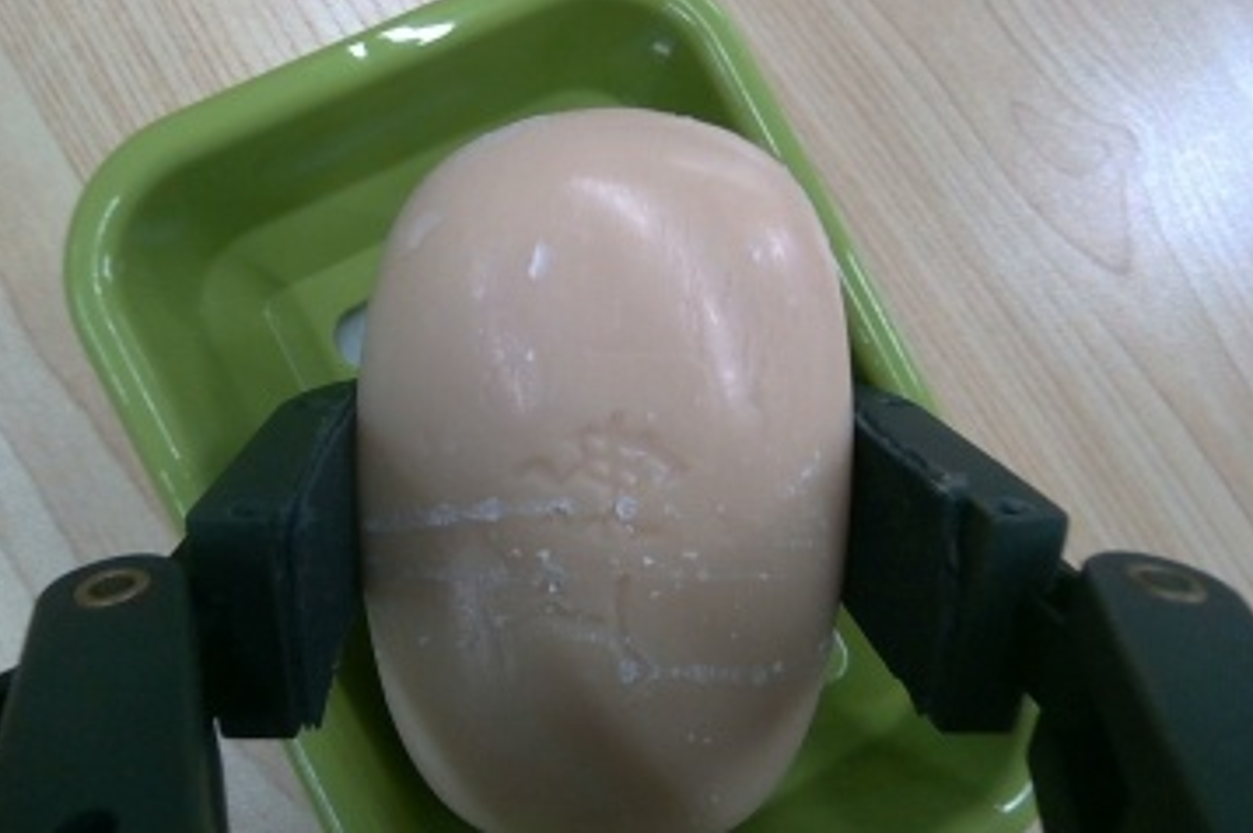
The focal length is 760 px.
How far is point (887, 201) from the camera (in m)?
0.14
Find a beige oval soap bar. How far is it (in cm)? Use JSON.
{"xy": [603, 372], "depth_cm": 7.7}
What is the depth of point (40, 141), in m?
0.12
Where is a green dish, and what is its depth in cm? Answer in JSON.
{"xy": [236, 208], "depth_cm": 10.3}
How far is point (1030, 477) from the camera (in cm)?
13.7
